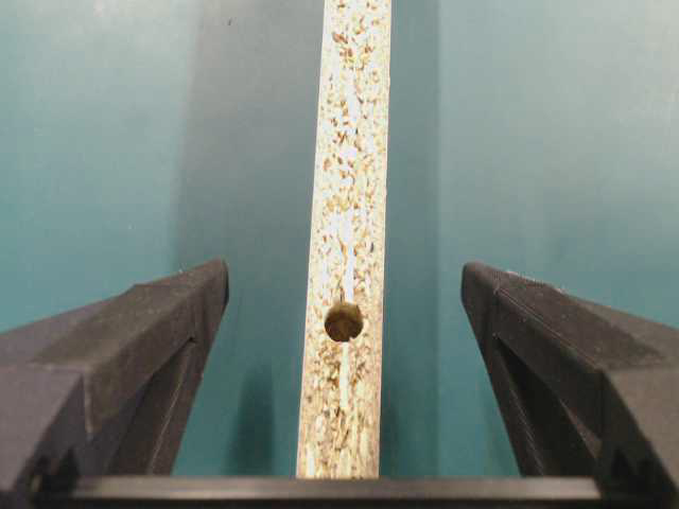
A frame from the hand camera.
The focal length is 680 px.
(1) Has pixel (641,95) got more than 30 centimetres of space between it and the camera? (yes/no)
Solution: no
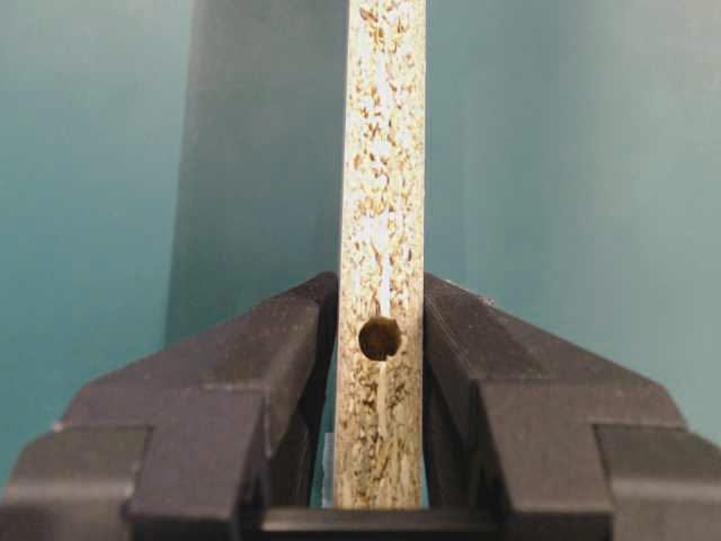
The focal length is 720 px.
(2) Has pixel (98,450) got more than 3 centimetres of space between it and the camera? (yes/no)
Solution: yes
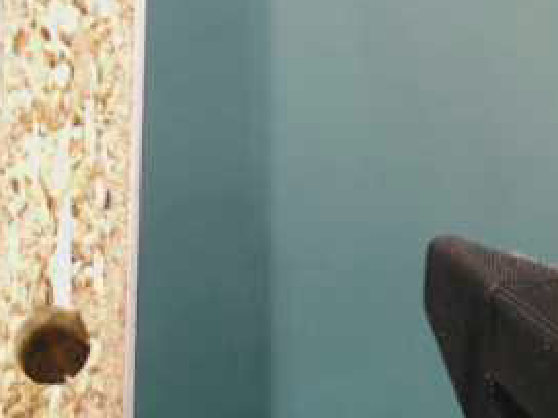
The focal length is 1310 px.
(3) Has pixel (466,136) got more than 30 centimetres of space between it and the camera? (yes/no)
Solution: no
